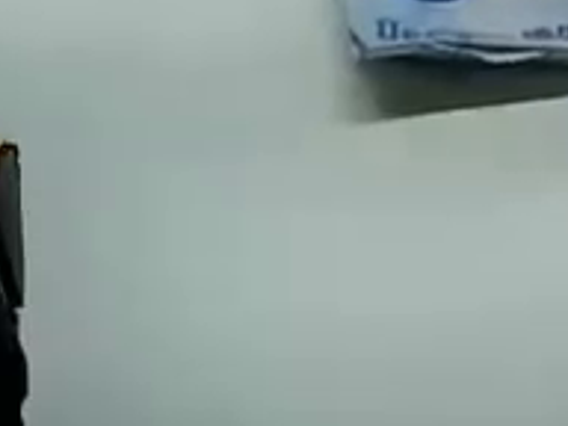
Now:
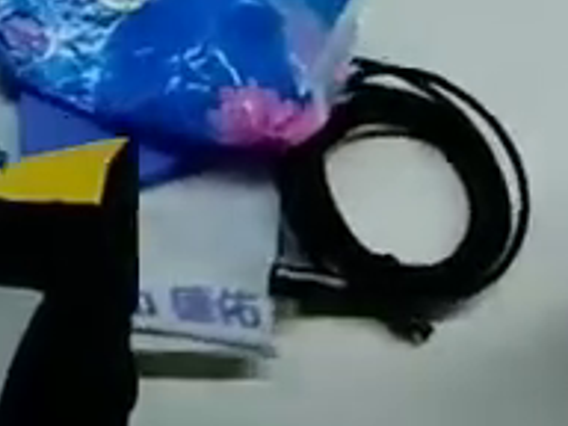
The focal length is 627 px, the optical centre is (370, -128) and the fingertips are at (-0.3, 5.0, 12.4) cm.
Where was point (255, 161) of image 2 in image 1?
out of view
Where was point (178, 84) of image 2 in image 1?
out of view
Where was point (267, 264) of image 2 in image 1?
out of view
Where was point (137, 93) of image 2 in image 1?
out of view
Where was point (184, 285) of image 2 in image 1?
[530, 28]
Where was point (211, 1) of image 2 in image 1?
out of view
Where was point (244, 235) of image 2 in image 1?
out of view
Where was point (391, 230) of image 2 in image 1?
out of view
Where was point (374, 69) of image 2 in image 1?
out of view
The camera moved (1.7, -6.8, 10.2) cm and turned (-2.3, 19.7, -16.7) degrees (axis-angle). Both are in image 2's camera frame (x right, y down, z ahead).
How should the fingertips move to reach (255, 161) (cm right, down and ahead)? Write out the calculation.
Same point in image 1: out of view, so can't triangulate
Estimated depth ≈ 20.1 cm
Right of the camera ≈ -4.0 cm
Down from the camera ≈ 10.2 cm
From the fingertips = (right, down, depth) - fingertips = (-4.0, 10.2, 20.1) - (-0.3, 5.0, 12.4) = (-3.7, 5.2, 7.7) cm
Between the fingers? no
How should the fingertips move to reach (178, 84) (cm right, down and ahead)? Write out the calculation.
Same point in image 1: out of view, so can't triangulate
Estimated depth ≈ 19.6 cm
Right of the camera ≈ -6.5 cm
Down from the camera ≈ 7.2 cm
From the fingertips = (right, down, depth) - fingertips = (-6.5, 7.2, 19.6) - (-0.3, 5.0, 12.4) = (-6.2, 2.2, 7.2) cm
Between the fingers? no
